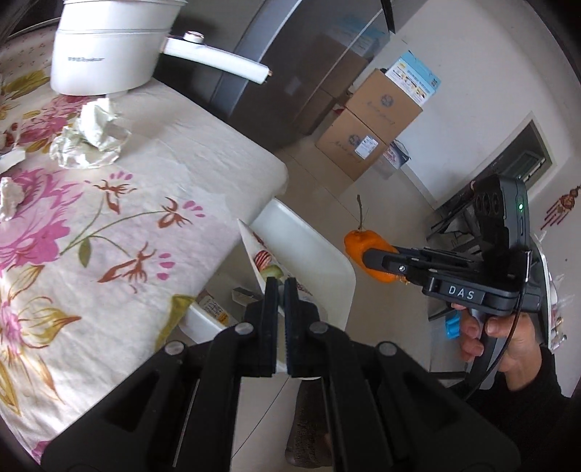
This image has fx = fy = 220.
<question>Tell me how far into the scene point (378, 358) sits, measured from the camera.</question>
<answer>around 2.4 in</answer>
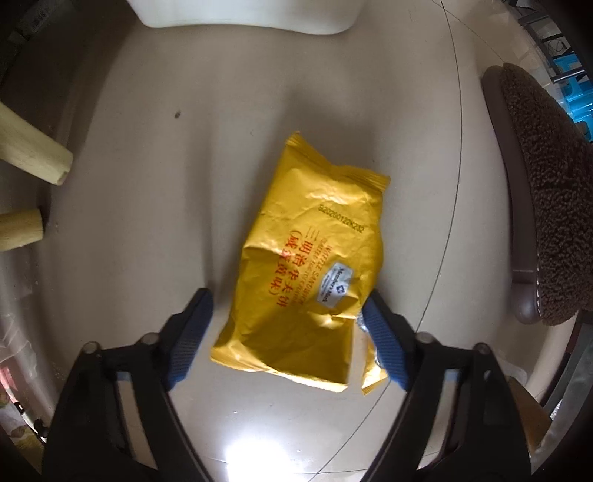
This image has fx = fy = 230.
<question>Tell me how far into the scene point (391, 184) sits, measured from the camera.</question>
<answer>around 4.6 in</answer>
